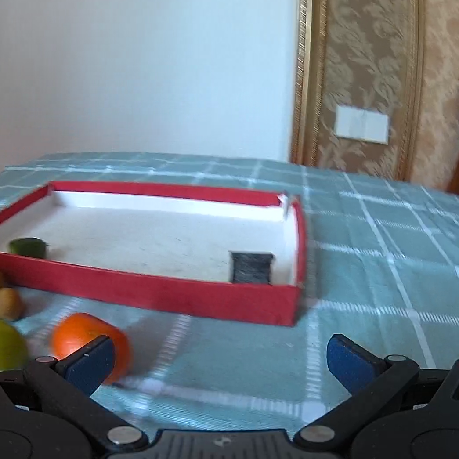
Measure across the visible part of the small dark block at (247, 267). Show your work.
True size ≈ 3.0 cm
Endpoints: (231, 267), (271, 268)
Size in the image = √((271 - 231)² + (268 - 267)²) = 40 px
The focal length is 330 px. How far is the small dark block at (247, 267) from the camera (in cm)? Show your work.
Depth = focal length × true size / size in the image = 330 × 3.0 / 40 = 24.8 cm
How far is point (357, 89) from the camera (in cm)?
78.6
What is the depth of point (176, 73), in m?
0.824
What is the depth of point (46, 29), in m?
0.705
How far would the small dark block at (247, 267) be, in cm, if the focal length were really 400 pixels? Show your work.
Depth = focal length × true size / size in the image = 400 × 3.0 / 40 = 30.0 cm
